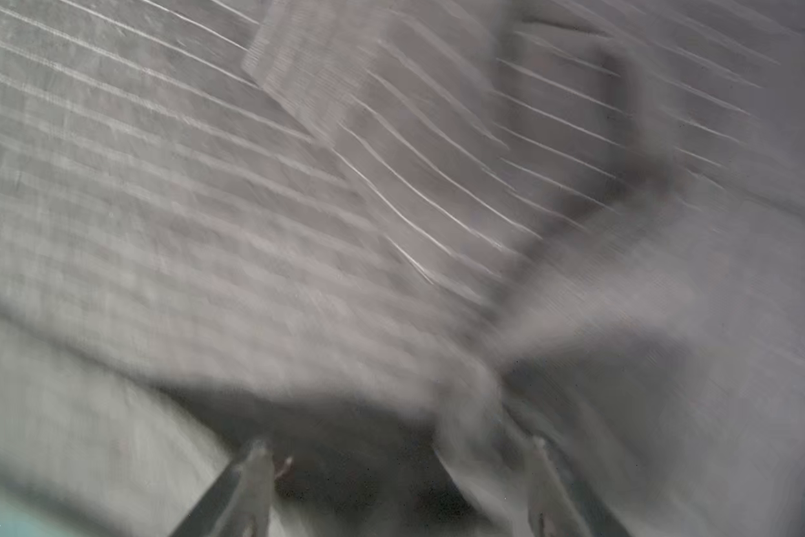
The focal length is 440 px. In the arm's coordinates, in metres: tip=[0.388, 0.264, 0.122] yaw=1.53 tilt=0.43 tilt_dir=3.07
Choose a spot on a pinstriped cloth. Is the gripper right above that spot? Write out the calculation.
Pinstriped cloth: pixel (94, 108)
Spot straight below the gripper: (378, 331)
Offset right in the picture ≈ -0.117 m
Offset up in the picture ≈ 0.088 m
Picture right, in the arm's axes = (cos(yaw), sin(yaw)) = (cos(1.53), sin(1.53)) = (0.041, 0.999)
Picture up, in the arm's axes = (-sin(yaw), cos(yaw)) = (-0.999, 0.041)
Move = offset right · picture right + offset up · picture up = -0.117 · (0.041, 0.999) + 0.088 · (-0.999, 0.041) = (-0.093, -0.113) m
Target = tip + move = (0.388, 0.264) + (-0.093, -0.113) = (0.295, 0.151) m
Length of the move = √((-0.093)² + (-0.113)²) = 0.146 m
Lined up (within 0.02 m)? 0.146 ≥ 0.02, so no
